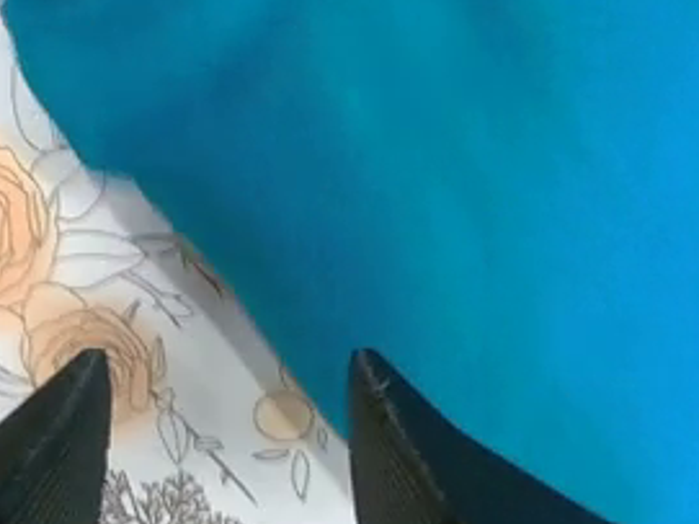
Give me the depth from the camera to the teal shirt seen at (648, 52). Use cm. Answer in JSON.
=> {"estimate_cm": 19.6}
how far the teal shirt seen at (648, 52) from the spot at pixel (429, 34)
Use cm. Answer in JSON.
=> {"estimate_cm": 4.1}
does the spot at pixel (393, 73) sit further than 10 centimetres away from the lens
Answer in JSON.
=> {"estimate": true}
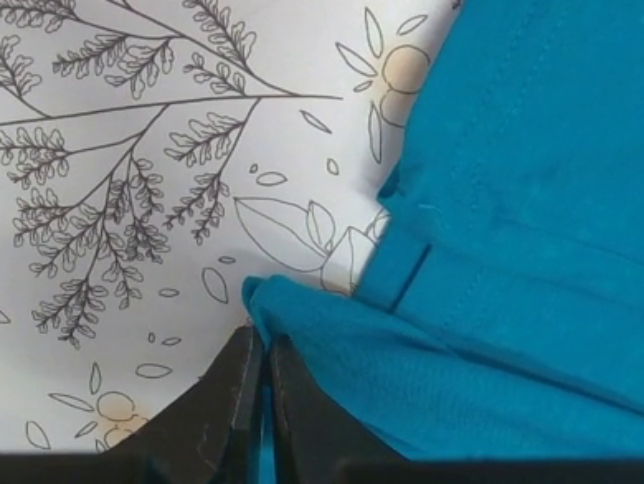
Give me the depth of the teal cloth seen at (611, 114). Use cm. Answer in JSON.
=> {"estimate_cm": 14.7}
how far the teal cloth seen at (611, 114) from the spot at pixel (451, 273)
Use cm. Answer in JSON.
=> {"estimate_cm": 4.9}
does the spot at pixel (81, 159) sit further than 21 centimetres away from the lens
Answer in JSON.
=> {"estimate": false}
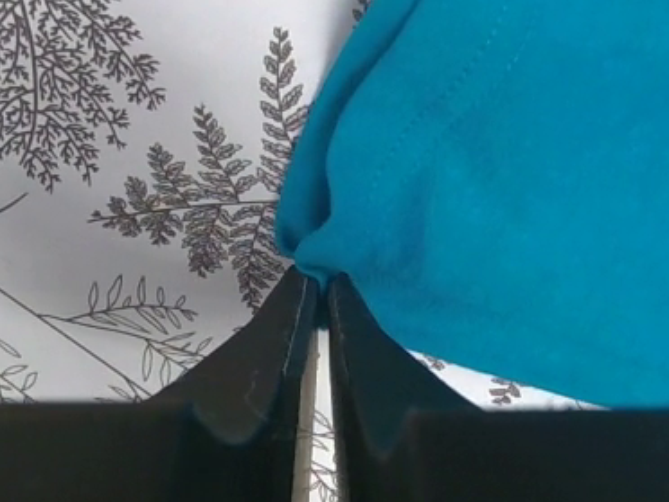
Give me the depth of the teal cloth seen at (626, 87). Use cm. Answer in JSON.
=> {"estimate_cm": 13.3}
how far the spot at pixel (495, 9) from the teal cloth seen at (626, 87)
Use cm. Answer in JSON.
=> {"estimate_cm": 3.1}
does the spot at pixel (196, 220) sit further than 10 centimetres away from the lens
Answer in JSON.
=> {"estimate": true}
